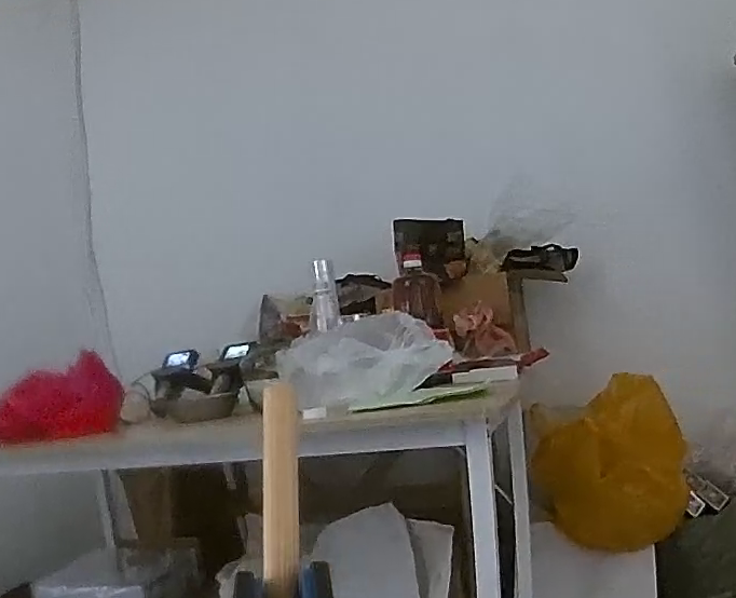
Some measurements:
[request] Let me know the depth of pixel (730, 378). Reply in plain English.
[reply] From where the picture was taken, pixel (730, 378) is about 1.81 meters away.
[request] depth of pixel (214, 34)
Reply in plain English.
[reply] Pixel (214, 34) sits 2.47 meters from the camera.
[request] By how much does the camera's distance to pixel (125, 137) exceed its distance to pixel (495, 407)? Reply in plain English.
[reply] The distance from the camera to pixel (125, 137) exceeds that to pixel (495, 407) by 1.72 meters.
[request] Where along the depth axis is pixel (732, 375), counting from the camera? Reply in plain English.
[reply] Pixel (732, 375) sits 1.81 meters from the camera.
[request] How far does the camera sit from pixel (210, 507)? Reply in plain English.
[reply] Judging by eye, pixel (210, 507) is 1.95 meters from the camera.
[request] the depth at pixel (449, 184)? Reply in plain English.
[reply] In camera coordinates, pixel (449, 184) has a depth of 2.13 meters.
